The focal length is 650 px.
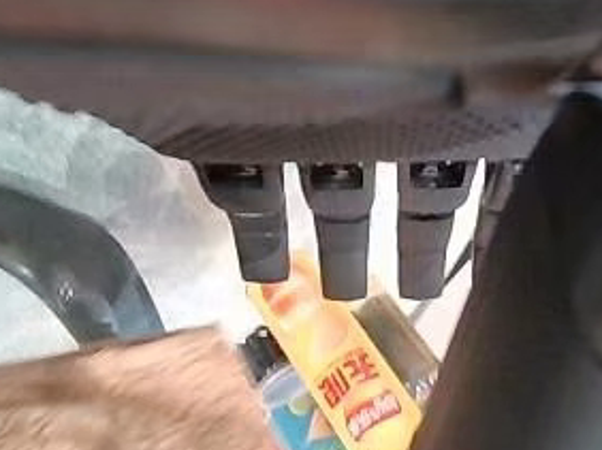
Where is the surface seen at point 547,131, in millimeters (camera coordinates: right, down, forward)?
(23, -9, 60)

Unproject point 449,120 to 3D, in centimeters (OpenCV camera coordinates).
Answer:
(1.6, -1.1, 7.0)

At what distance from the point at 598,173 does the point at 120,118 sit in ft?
0.16

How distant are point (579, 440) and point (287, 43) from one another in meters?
0.04

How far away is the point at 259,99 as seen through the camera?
6.6 cm

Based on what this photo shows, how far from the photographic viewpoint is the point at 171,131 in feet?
0.27

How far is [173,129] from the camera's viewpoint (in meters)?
0.08

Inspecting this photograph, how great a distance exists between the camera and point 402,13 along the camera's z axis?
53 millimetres

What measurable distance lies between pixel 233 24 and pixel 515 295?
1.30 inches

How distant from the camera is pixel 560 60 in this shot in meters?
0.05

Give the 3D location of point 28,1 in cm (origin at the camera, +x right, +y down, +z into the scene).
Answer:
(-2.2, -1.8, 5.9)

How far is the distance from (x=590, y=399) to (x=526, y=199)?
0.02m

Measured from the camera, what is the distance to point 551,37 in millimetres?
52

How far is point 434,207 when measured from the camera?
157 mm

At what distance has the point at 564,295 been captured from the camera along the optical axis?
2.00 inches

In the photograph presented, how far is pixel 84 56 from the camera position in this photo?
2.53 inches
